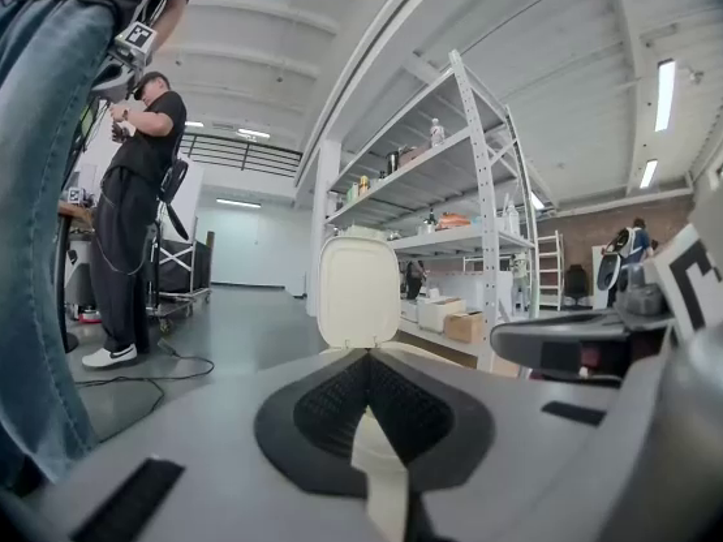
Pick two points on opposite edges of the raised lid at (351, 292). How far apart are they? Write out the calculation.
Actual size ≈ 17.4 cm
Edges: (319, 292), (399, 292)
Size in the image = 399 - 319 = 80 px
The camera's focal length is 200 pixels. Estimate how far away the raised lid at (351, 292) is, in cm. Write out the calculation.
Depth = focal length * actual size / size in the image = 200 * 17.4 / 80 = 43.5 cm
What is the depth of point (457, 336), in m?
0.64
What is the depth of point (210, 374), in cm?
75.5
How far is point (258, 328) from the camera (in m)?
1.63
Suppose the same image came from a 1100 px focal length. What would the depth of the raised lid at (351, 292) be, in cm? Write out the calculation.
Depth = focal length * actual size / size in the image = 1100 * 17.4 / 80 = 239.2 cm
